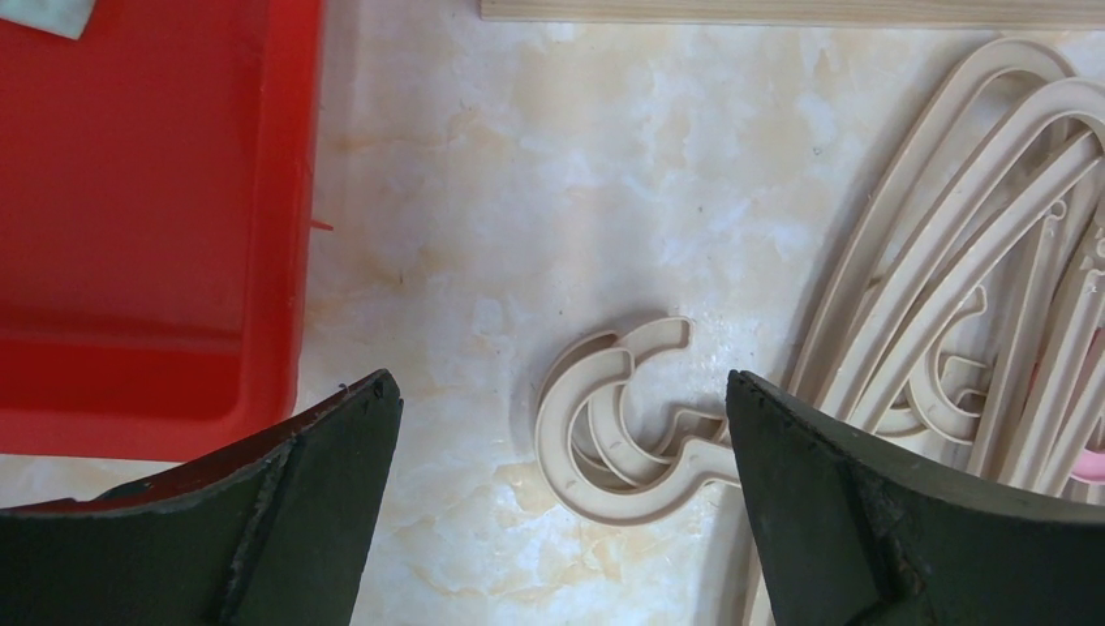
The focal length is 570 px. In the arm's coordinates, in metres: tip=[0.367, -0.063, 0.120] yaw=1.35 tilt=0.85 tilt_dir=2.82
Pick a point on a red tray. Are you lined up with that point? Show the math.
Red tray: pixel (159, 110)
Going straight down, the gripper lands at: (535, 351)
Offset right in the image ≈ -0.151 m
Offset up in the image ≈ 0.098 m
Image right, in the arm's axes = (cos(yaw), sin(yaw)) = (cos(1.35), sin(1.35)) = (0.219, 0.976)
Image up, in the arm's axes = (-sin(yaw), cos(yaw)) = (-0.976, 0.219)
Move = offset right × image right + offset up × image up = -0.151 × (0.219, 0.976) + 0.098 × (-0.976, 0.219) = (-0.129, -0.126) m
New position = tip + move = (0.367, -0.063) + (-0.129, -0.126) = (0.238, -0.189) m
Length of the move = √((-0.129)² + (-0.126)²) = 0.180 m
Lined up (within 0.02 m)? 0.180 ≥ 0.02, so no
